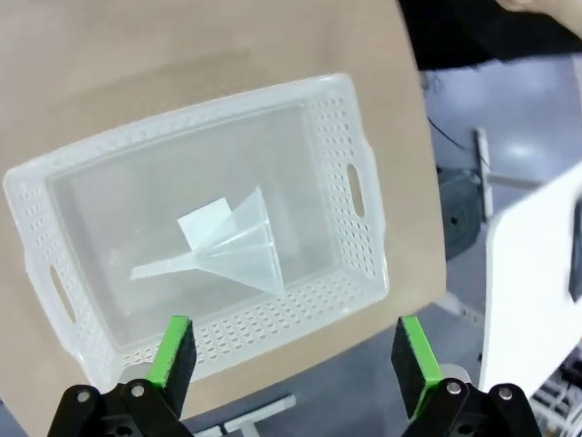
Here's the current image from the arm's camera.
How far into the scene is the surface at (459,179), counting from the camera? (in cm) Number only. 109.1
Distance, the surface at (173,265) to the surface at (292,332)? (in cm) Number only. 13.0
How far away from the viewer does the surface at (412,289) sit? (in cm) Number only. 46.1
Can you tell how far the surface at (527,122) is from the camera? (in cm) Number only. 188.2
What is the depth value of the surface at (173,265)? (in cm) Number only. 33.0
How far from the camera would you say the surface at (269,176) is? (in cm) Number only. 35.5
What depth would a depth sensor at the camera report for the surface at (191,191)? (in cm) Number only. 32.6
